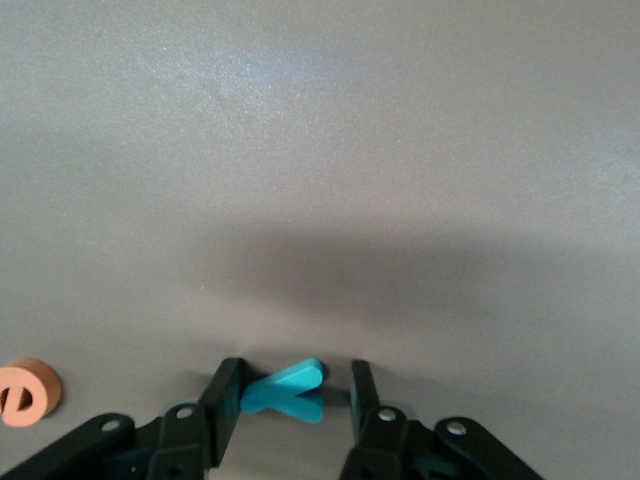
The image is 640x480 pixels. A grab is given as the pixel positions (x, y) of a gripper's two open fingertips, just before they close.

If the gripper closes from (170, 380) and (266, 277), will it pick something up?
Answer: No

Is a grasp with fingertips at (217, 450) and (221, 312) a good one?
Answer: No

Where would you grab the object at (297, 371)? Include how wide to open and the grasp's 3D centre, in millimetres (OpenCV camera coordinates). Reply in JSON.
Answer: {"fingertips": [[290, 453], [293, 315]], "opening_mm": 59, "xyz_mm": [-12, 58, 154]}

